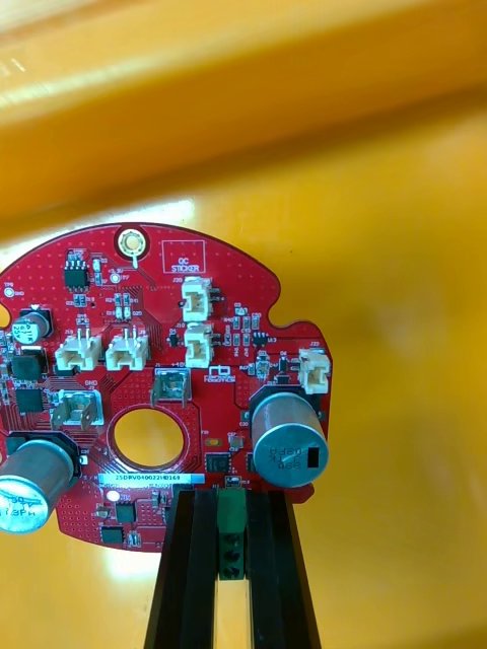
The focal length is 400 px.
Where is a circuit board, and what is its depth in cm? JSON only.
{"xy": [197, 332], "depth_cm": 9.6}
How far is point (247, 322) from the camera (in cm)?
10.0
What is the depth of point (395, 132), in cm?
13.6
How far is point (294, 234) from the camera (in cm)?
14.3
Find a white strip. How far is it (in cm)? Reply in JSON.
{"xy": [129, 481], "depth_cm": 11.0}
